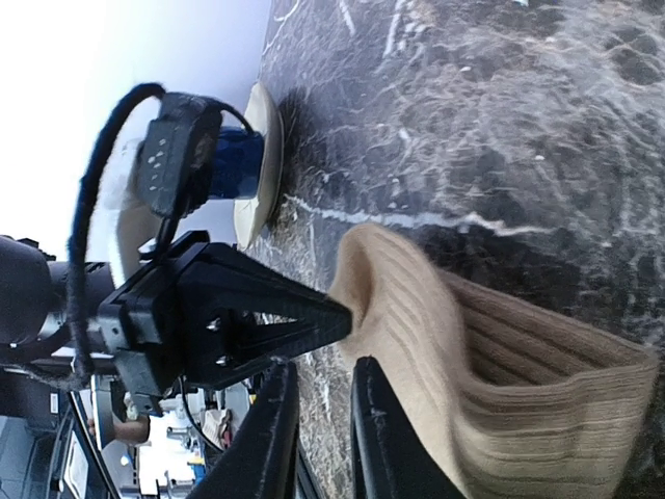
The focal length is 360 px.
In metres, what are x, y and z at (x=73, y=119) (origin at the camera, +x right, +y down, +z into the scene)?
(-0.430, -0.227, 0.484)

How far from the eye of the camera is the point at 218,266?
16.0cm

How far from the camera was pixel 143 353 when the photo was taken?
132mm

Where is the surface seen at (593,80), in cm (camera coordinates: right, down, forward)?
(7.3, -4.5, 6.9)

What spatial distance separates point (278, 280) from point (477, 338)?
96 millimetres

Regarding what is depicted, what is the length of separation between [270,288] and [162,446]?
3941mm

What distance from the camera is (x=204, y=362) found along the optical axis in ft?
0.535

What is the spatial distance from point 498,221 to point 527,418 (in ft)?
0.201

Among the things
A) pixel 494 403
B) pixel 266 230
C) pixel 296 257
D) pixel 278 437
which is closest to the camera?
pixel 278 437

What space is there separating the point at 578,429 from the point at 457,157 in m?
0.099

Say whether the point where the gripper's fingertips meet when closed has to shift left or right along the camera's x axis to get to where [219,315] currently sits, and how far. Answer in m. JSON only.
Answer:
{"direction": "left", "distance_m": 0.049}

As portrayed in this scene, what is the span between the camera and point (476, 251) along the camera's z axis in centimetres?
11.5

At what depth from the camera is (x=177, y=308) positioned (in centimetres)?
14.9

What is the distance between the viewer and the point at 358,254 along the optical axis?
158mm

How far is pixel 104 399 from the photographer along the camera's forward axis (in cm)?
89.5

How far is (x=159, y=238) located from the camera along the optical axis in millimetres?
163

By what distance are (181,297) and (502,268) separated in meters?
0.129

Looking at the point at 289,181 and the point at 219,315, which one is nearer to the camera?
the point at 219,315

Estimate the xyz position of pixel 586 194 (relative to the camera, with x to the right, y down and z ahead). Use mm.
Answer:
(69, -15, 75)

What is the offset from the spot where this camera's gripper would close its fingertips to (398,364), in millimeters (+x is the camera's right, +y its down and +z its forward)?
(29, 15, 54)

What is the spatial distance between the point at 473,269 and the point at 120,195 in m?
0.146

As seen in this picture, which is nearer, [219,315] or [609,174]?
[609,174]

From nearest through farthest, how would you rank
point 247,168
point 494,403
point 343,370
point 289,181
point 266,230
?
1. point 494,403
2. point 343,370
3. point 289,181
4. point 247,168
5. point 266,230

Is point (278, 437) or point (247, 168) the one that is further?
point (247, 168)

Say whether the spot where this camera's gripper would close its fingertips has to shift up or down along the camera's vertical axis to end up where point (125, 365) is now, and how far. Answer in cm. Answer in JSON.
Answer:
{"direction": "down", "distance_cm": 2.1}

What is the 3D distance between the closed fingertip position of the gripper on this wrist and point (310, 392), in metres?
0.201

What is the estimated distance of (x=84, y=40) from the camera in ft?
1.436
